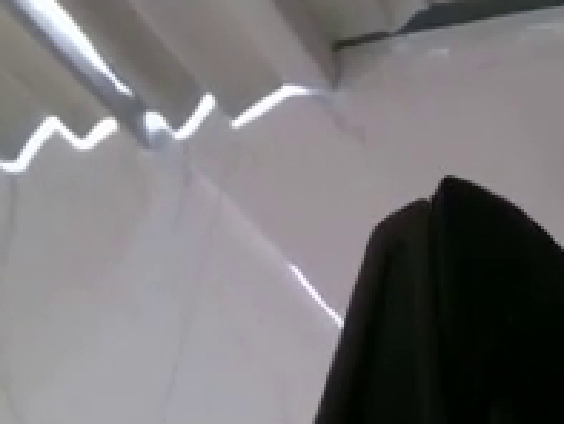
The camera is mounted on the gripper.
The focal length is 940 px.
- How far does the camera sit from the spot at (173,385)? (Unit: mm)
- 1603mm
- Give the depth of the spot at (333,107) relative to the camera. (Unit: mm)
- 1794mm
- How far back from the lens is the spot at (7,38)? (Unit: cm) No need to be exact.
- 183cm
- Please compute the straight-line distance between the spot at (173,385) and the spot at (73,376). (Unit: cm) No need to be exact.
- 22cm
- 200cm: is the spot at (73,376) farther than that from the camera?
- no
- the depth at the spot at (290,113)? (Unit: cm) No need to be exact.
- 183cm
